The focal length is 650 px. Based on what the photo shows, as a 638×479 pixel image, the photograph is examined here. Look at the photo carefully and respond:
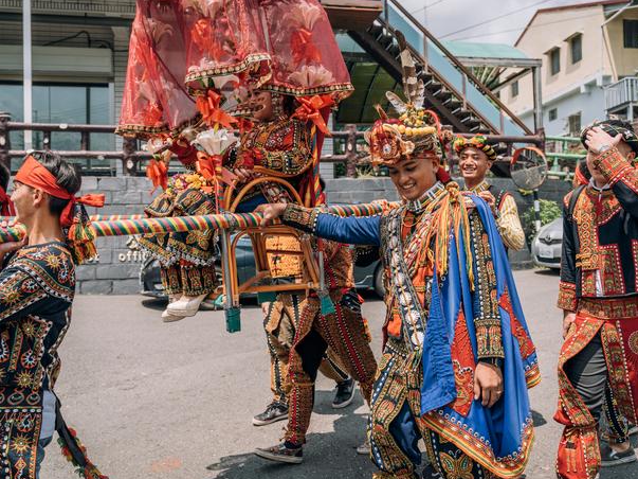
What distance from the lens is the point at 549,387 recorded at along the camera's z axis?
5.92 metres

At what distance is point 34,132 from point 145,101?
13.2m

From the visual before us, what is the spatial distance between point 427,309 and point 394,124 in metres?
0.86

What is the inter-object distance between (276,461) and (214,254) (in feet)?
4.96

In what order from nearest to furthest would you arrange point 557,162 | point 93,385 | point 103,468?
point 103,468 → point 93,385 → point 557,162

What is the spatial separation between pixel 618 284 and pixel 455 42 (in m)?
17.5

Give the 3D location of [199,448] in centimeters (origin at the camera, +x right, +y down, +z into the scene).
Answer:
(-85, 149, 475)

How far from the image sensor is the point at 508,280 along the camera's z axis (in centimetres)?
296

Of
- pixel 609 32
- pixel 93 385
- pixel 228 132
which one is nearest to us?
pixel 228 132

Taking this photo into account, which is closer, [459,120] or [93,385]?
[93,385]

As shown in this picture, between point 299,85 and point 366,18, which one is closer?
point 299,85

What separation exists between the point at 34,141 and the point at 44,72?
167 cm

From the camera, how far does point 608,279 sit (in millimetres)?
3531

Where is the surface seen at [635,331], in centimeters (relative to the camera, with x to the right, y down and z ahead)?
(172, 50, 347)

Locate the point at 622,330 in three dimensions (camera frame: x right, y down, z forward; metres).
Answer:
(1.66, 0.49, 3.49)

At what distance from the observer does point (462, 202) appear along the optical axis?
295cm

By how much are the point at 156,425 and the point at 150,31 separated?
3.04m

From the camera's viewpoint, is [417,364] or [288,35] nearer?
[417,364]

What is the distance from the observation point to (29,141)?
13.6 m

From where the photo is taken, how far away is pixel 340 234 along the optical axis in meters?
3.43

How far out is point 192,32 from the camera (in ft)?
11.7

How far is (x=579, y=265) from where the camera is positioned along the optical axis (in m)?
3.71

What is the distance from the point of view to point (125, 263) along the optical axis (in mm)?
11693
